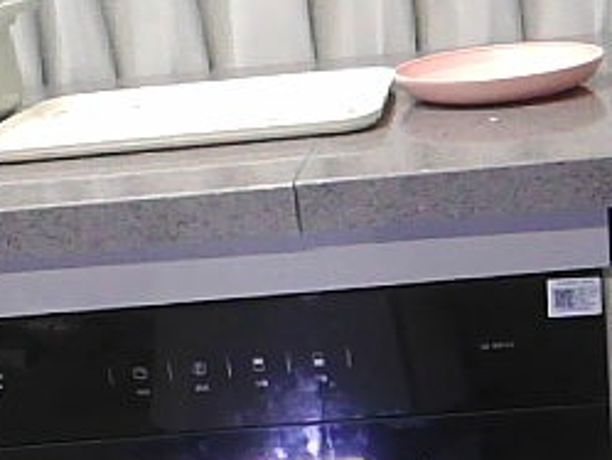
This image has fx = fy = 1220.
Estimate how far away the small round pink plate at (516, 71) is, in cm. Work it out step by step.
True size: about 17.8 cm
Edge pixels: (399, 83), (597, 64)
Apparent size = sqrt((597 - 399)^2 + (83 - 64)^2) = 199 px
Distance = focal length * true size / apparent size = 1220 * 17.8 / 199 = 109.1 cm
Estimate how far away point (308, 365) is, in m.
0.951
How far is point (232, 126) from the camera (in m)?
1.061
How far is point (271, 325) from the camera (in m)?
0.941
